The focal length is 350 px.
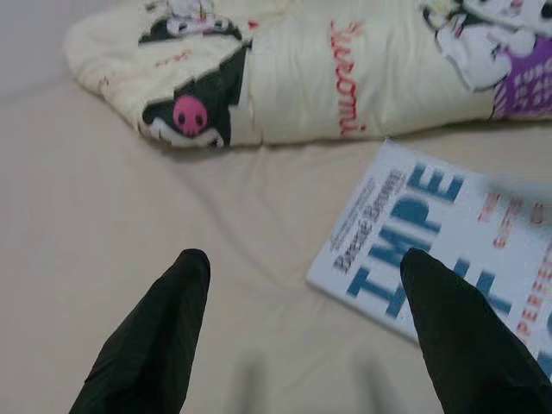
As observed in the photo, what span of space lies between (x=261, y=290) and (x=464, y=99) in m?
0.271

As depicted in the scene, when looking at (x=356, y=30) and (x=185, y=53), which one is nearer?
(x=356, y=30)

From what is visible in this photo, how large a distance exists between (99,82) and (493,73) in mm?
550

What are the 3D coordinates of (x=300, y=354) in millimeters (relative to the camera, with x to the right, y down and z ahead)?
(16, 104, 245)

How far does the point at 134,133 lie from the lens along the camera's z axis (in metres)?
0.496

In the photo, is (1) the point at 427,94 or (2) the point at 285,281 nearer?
(2) the point at 285,281

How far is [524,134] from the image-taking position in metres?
0.357

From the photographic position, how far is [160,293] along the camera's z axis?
80 mm

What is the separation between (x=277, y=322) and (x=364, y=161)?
0.200 metres

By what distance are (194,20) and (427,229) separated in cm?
61.4

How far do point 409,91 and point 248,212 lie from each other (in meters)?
0.206

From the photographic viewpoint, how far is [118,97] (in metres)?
0.496

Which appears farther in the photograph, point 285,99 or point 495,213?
point 285,99

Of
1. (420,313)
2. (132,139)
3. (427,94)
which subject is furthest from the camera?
(132,139)

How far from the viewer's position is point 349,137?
0.396m

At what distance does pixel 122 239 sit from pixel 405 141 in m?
0.323

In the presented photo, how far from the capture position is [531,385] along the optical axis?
0.198 ft

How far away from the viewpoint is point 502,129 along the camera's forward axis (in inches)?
14.43

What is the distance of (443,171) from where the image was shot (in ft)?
0.969

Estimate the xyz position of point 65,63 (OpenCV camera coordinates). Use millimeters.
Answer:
(-436, -292, 708)

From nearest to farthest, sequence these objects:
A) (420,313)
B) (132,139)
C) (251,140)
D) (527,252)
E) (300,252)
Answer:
(420,313)
(527,252)
(300,252)
(251,140)
(132,139)

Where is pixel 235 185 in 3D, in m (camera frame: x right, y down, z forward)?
(-0.047, -0.022, 0.382)

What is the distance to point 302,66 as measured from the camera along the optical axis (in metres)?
0.367
